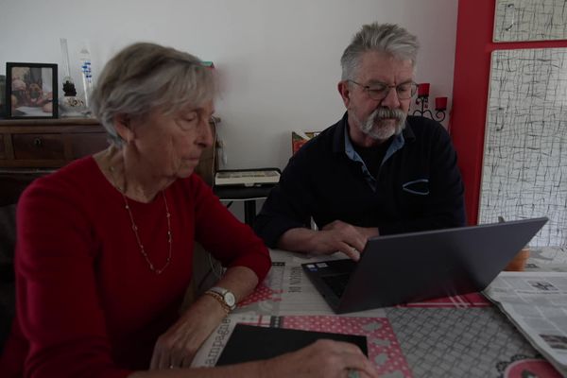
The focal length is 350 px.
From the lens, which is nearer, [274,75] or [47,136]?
[47,136]

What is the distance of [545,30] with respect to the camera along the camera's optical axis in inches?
82.7

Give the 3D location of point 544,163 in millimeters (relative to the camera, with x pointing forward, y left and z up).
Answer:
(2213, -1630, 162)

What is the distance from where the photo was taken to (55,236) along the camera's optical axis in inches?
24.7

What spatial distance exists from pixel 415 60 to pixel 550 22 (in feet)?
5.01

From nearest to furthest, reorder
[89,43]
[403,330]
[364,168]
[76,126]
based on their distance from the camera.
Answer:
1. [403,330]
2. [364,168]
3. [76,126]
4. [89,43]

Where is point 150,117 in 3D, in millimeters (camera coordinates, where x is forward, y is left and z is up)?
(727, 272, 146)

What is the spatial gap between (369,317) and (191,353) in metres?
0.34

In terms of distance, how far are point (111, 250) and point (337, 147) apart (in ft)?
2.72

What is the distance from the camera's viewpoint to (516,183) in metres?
2.26

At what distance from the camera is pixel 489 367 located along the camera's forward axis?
1.83ft

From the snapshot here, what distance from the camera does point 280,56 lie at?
2555 mm

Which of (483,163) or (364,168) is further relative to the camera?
(483,163)

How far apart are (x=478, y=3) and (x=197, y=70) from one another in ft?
7.29

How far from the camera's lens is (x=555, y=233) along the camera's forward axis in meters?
2.34

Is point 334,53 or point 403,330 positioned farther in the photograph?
point 334,53

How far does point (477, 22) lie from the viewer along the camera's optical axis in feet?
7.31

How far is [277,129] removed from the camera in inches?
104

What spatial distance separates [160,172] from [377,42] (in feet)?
2.74

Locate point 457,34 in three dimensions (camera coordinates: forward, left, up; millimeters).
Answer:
(2488, -1223, 1084)

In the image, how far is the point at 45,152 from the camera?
2100mm

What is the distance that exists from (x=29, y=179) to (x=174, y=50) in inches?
17.5

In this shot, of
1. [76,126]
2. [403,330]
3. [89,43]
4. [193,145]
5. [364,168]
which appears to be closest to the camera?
[403,330]
